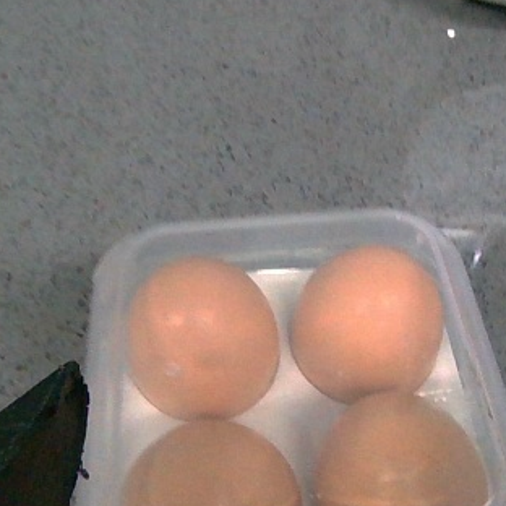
- need width of the brown egg seen at (201, 321)
(Unit: centimetres)
= 3.7
- Range to the brown egg seen at (201, 321)? (Unit: centimetres)
= 15.6
